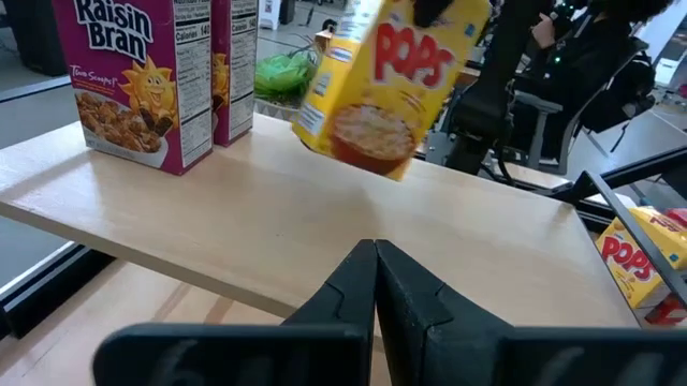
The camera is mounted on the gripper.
* **point [598, 125] range from camera:** 167 cm.
* **point [220, 261] camera range:** 18 cm.
* **more distant: point [91, 357] or point [609, 257]:** Point [609, 257].
